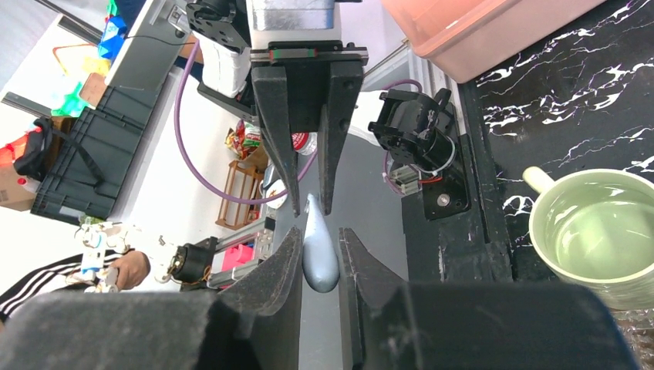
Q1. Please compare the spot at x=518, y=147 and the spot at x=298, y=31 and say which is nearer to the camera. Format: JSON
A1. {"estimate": "spot at x=298, y=31"}

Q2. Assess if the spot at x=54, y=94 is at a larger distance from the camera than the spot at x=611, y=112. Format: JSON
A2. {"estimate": true}

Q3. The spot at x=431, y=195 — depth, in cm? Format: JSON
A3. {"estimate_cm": 51.4}

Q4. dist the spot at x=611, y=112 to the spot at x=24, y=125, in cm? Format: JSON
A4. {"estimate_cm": 273.3}

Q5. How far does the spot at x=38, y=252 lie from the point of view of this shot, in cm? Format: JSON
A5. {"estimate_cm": 177.9}

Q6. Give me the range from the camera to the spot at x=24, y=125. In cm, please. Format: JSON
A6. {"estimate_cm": 201.2}

